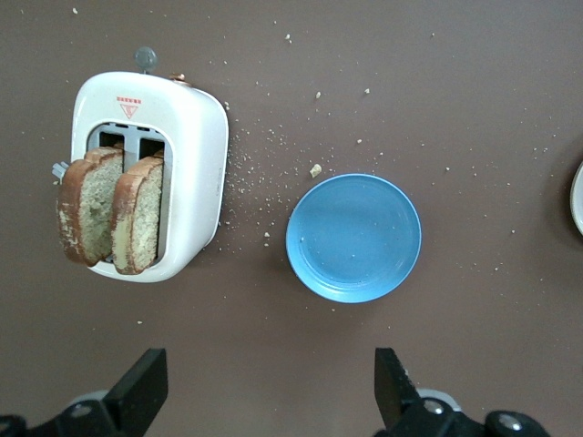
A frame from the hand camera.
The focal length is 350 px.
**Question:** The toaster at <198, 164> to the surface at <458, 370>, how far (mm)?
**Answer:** 540 millimeters

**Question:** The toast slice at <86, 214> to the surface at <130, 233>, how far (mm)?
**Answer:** 49 millimeters

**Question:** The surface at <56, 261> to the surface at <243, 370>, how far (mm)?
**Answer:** 349 millimeters

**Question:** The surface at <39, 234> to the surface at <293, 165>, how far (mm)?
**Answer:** 408 millimeters

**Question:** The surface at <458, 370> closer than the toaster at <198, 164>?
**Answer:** nope

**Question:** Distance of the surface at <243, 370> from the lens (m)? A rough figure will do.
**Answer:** 0.60 meters

